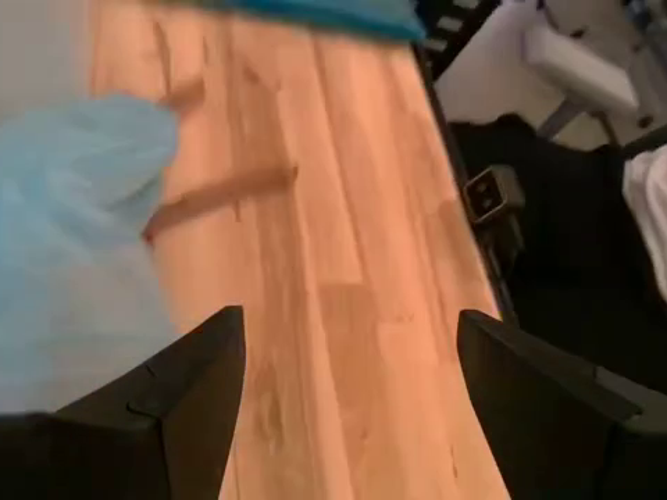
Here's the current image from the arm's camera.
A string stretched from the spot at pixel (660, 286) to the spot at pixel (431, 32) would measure 512 mm.
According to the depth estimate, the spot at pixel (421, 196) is 460 mm from the camera.
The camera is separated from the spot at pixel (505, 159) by 679 mm.
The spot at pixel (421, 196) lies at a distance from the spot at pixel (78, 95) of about 319 mm.
